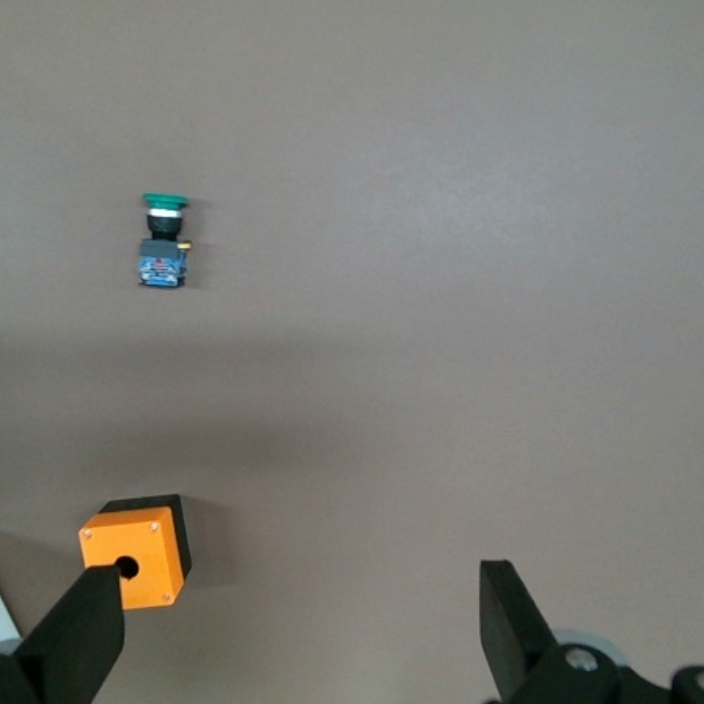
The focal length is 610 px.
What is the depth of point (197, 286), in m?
0.546
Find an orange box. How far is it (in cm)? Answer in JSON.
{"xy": [137, 536], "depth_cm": 51.6}
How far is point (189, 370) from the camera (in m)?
0.558
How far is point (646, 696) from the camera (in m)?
0.101
